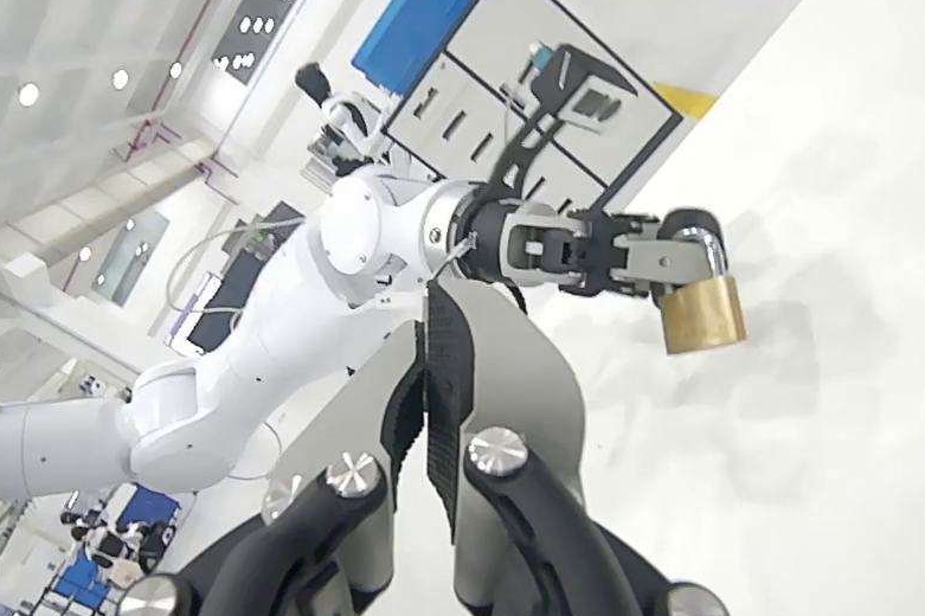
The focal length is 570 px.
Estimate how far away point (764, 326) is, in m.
0.35
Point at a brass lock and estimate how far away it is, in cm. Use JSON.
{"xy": [701, 318], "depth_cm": 31.4}
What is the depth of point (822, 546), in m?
0.25
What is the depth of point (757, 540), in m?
0.28
